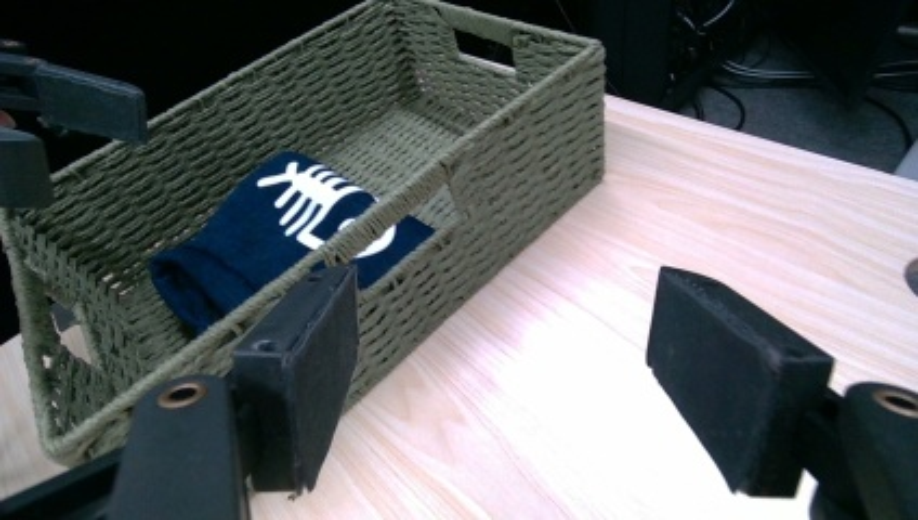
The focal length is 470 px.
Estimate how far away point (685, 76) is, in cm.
141.4
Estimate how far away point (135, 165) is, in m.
0.389
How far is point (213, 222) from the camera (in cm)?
39.0
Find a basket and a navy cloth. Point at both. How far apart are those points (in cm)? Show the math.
Basket: pixel (440, 113), depth ≈ 51.8 cm
Navy cloth: pixel (295, 200), depth ≈ 39.0 cm
Offset across the image ≈ 16.0 cm
Depth offset = 51.8 − 39.0 = 12.8 cm
Straight-line distance = √(offset across the image² + depth offset²) = √(16.0² + 12.8²) = 20.5 cm
